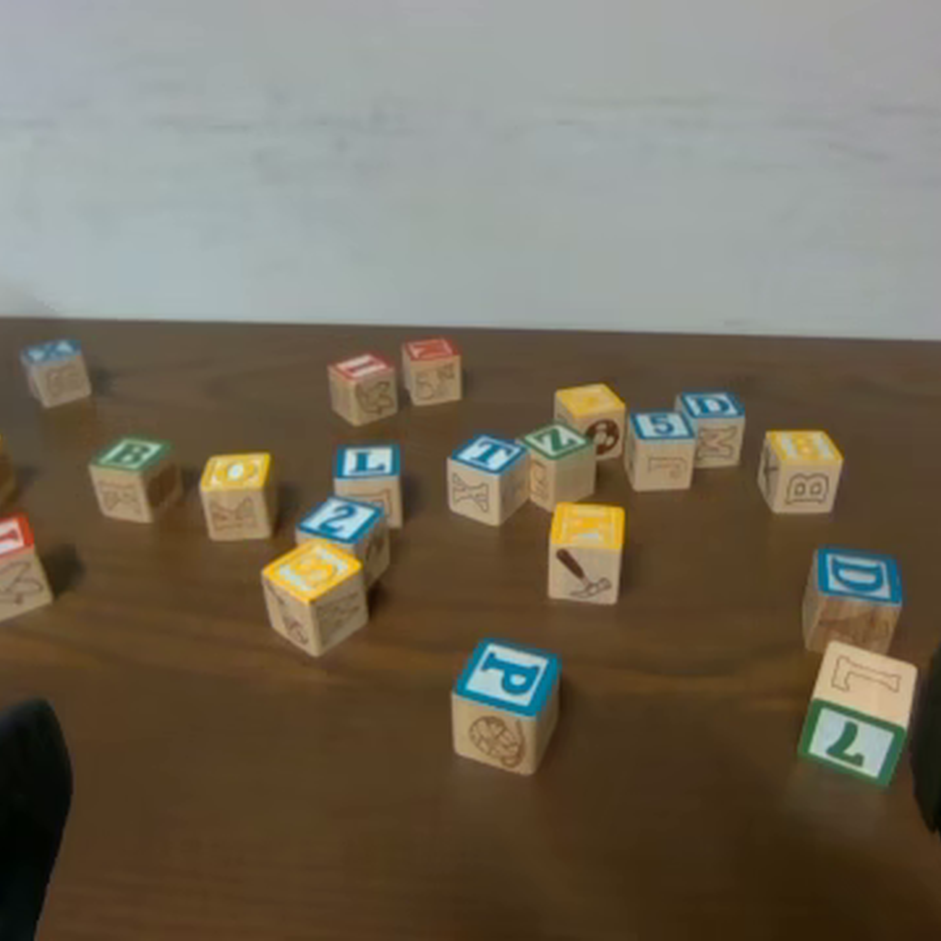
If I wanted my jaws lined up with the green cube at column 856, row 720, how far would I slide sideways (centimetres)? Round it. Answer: Best guess: 12cm to the right.
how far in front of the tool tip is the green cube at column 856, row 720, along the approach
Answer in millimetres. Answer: 146mm in the pointing direction.
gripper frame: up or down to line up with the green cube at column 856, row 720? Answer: The gripper should go down.
